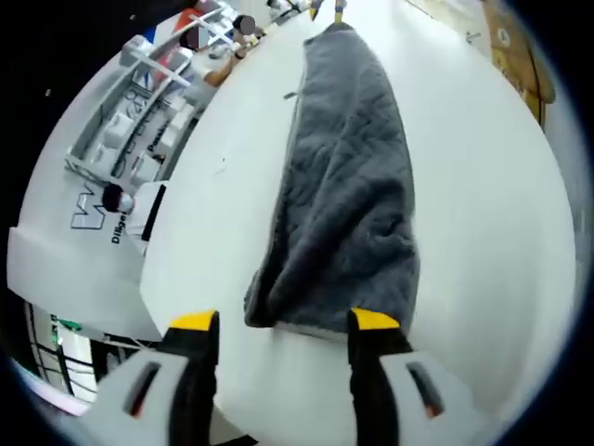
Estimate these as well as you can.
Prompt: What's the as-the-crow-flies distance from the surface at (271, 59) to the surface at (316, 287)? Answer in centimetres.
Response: 89.6

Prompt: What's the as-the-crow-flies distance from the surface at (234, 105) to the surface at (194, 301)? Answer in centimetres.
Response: 63.4

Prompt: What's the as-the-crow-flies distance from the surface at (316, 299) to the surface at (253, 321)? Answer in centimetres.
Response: 6.5

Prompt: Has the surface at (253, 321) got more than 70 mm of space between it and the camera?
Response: Yes.

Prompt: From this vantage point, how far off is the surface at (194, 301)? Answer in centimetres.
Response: 31.9

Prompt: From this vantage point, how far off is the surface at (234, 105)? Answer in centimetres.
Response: 58.9

